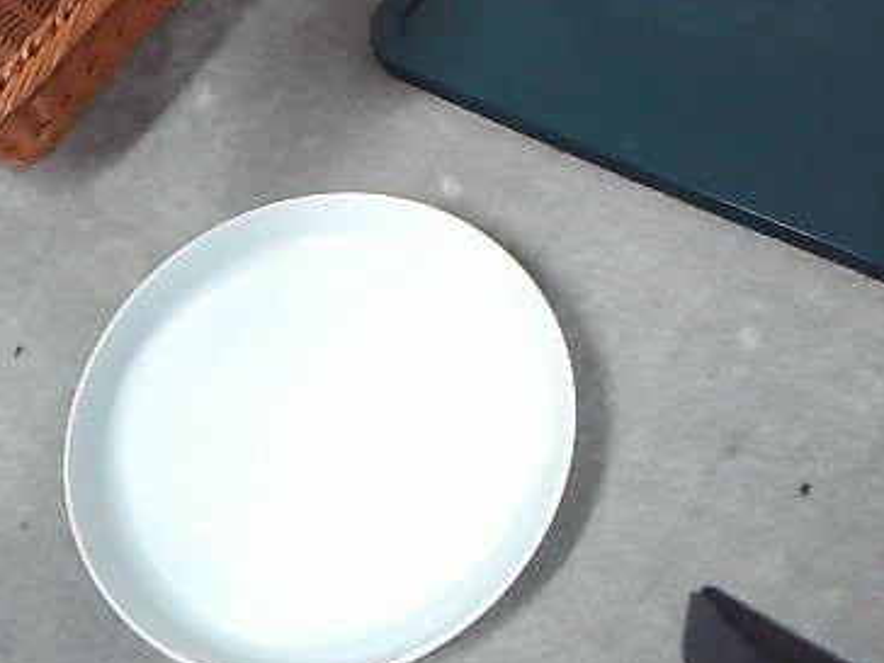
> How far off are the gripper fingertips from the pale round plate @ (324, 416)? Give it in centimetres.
27.6
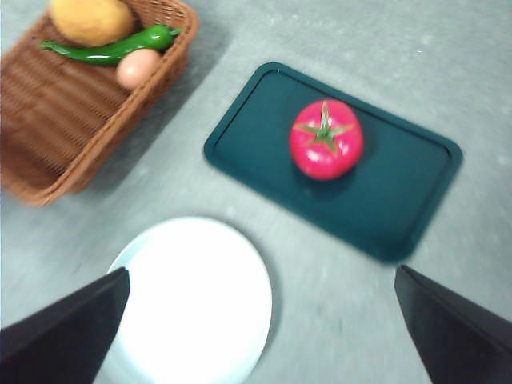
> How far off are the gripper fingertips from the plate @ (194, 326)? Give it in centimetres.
29.0
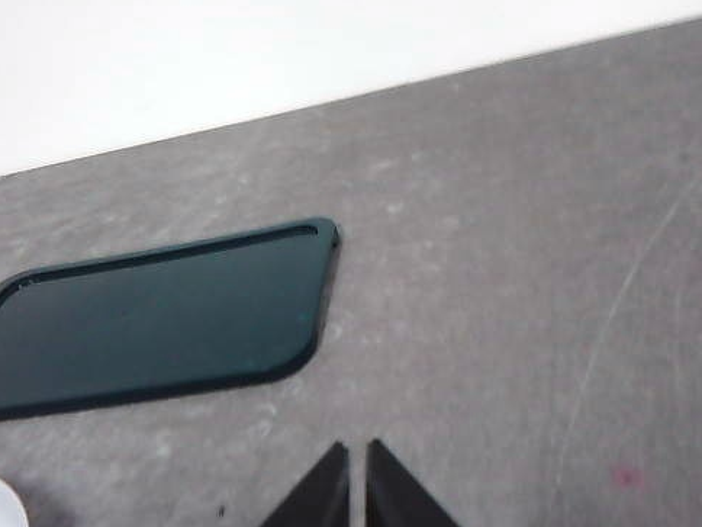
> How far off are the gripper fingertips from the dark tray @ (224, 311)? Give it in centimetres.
28.2
